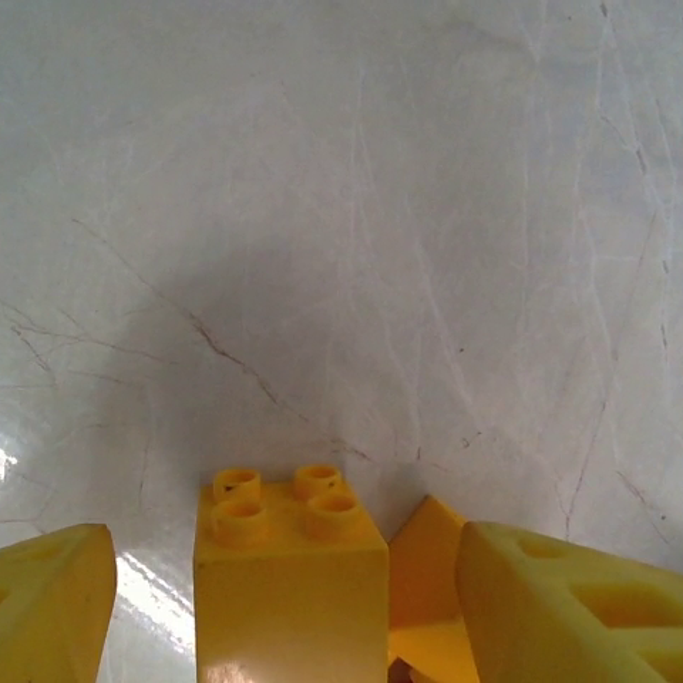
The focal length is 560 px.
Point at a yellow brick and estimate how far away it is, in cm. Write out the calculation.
Location: (289, 569)
Opposite edges: (194, 574), (389, 574)
Apparent size = 389 - 194 = 195 px
Actual size ~ 3.1 cm
Distance from the camera = focal length * actual size / apparent size = 560 * 3.1 / 195 = 8.9 cm
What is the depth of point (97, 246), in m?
0.110
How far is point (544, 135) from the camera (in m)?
0.117
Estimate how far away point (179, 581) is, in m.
0.119
